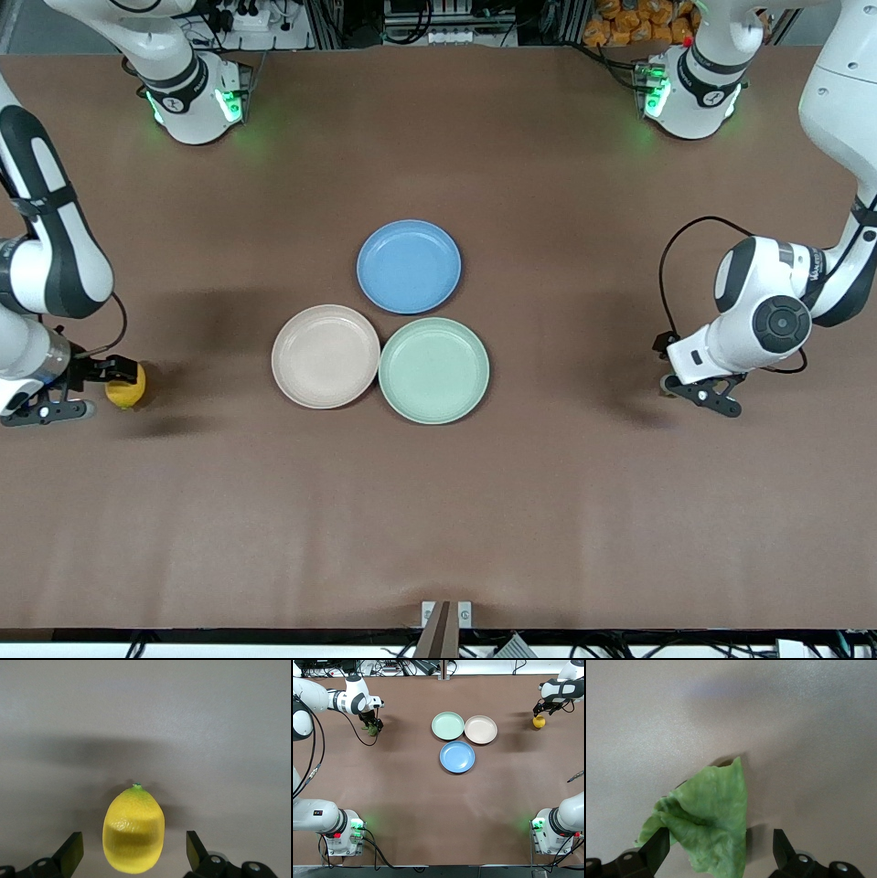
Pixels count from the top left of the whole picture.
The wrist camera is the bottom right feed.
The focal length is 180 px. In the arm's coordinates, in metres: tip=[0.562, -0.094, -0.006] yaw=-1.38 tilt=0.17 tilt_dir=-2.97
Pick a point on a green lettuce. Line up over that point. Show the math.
Green lettuce: pixel (707, 819)
Going straight down, the gripper lands at: (721, 837)
Gap right in the picture ≈ -0.011 m
Gap up in the picture ≈ 0.029 m
Picture right, in the arm's axes = (cos(yaw), sin(yaw)) = (cos(-1.38), sin(-1.38)) = (0.190, -0.982)
Picture up, in the arm's axes = (-sin(yaw), cos(yaw)) = (0.982, 0.190)
Move = gap right · picture right + gap up · picture up = -0.011 · (0.190, -0.982) + 0.029 · (0.982, 0.190) = (0.026, 0.016) m
Goal = tip + move = (0.562, -0.094) + (0.026, 0.016) = (0.588, -0.078) m
Distance to move = √(0.026² + 0.016²) = 0.031 m
Lined up before moving (within 0.02 m)? 0.031 ≥ 0.02, so no
